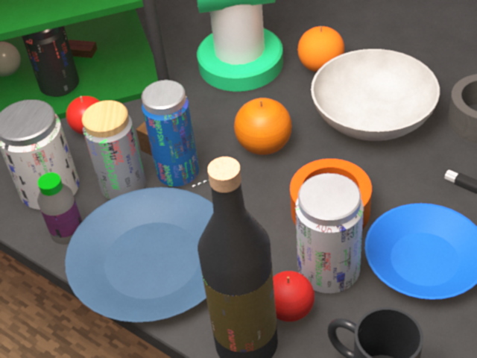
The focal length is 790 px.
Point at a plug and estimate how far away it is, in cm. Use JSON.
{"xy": [462, 180], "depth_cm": 108.6}
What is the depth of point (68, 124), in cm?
125.1
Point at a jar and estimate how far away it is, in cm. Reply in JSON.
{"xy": [170, 133], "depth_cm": 105.7}
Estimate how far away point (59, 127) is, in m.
1.067
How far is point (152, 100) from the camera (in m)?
1.039
